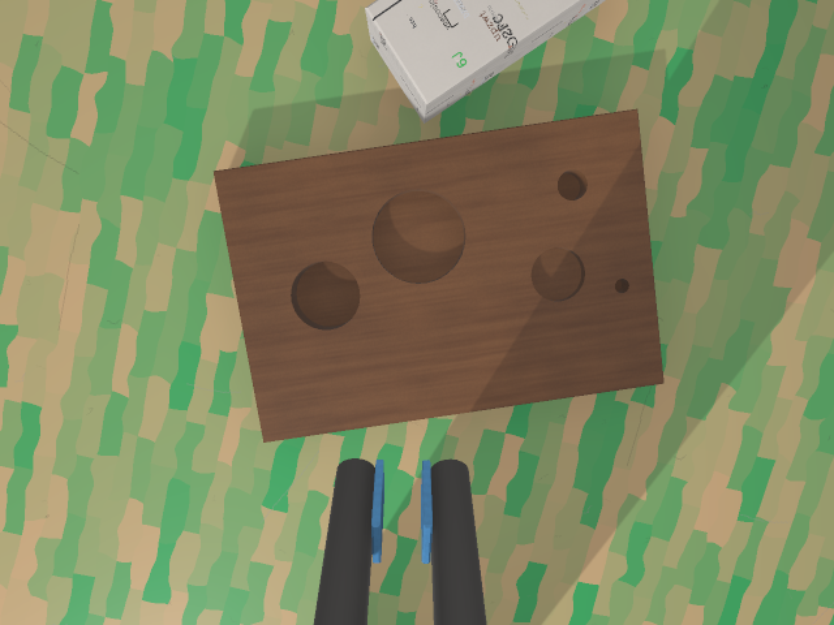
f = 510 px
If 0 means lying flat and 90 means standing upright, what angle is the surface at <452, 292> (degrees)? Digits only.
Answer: 0
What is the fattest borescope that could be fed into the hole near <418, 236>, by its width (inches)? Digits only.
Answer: 1.5
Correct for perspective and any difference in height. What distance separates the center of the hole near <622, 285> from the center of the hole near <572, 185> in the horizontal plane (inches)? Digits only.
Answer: 1.8
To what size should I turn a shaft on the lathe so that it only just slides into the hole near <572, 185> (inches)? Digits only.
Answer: 0.5
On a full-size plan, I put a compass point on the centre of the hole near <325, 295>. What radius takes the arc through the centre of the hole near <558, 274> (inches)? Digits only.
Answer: 3.8
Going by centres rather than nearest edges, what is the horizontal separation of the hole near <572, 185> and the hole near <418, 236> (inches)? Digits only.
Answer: 2.6
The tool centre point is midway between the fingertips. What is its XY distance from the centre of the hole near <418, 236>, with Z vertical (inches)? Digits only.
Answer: 2.6
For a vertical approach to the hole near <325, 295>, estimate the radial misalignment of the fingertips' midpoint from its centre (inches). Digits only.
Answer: 2.1
